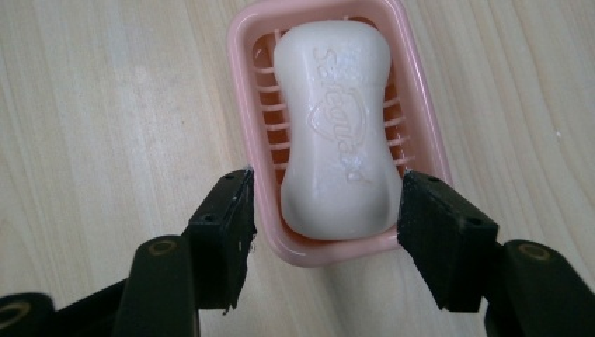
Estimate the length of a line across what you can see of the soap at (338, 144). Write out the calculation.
True size ≈ 8.9 cm
Endpoints: (332, 20), (343, 238)
Apparent size = √((343 − 332)² + (238 − 20)²) = 218 px
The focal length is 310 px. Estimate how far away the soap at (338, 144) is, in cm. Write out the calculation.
Distance from the camera = focal length × true size ÷ apparent size = 310 × 8.9 ÷ 218 = 12.7 cm
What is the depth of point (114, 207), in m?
0.16
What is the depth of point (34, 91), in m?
0.17
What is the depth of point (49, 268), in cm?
15.7
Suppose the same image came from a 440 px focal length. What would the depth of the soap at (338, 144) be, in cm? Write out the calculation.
Distance from the camera = focal length × true size ÷ apparent size = 440 × 8.9 ÷ 218 = 18.0 cm
